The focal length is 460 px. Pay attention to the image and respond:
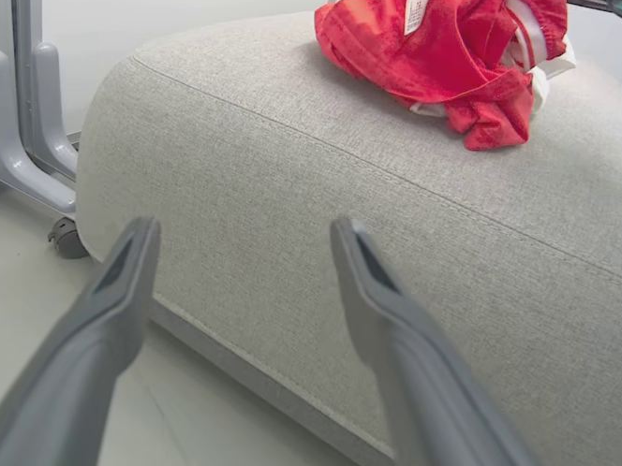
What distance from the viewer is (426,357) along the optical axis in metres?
0.068

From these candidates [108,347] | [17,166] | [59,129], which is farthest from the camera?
[59,129]

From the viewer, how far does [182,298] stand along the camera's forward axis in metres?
0.441

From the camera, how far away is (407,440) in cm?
6.7

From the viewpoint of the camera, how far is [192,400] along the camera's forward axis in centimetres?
51.9

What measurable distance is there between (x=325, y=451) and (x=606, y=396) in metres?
0.305

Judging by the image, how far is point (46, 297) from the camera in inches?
22.22

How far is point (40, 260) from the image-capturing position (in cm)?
60.6

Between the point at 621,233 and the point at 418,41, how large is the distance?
0.186 m

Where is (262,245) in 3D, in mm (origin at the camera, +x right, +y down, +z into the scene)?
(-38, 10, 368)

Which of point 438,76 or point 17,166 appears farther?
point 17,166

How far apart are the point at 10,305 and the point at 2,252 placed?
0.103 metres

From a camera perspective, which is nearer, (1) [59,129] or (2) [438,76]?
(2) [438,76]

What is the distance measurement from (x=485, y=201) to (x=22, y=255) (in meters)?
0.595

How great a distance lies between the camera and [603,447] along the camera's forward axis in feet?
1.042

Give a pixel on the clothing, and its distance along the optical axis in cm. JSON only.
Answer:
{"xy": [448, 34], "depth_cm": 31.8}

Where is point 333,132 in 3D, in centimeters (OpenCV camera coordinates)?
(1.8, -7.6, 34.5)

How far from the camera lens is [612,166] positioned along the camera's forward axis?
377mm

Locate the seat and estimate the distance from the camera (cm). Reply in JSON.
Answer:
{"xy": [411, 250], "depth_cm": 32.2}
